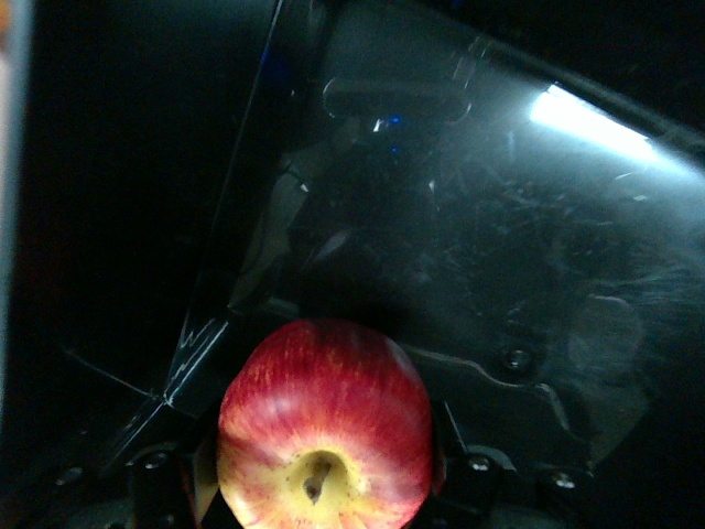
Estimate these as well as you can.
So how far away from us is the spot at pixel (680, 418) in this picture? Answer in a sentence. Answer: The spot at pixel (680, 418) sits 19.6 centimeters from the camera.
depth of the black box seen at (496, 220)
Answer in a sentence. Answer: The photo places the black box seen at (496, 220) at a depth of 17.2 centimeters.
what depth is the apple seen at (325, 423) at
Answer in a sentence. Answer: The range from the camera to the apple seen at (325, 423) is 12.3 centimeters.
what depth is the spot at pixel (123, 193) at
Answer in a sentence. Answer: From where the picture was taken, the spot at pixel (123, 193) is about 11.8 centimeters away.
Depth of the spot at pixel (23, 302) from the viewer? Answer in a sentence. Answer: In this image, the depth of the spot at pixel (23, 302) is roughly 9.9 centimeters.
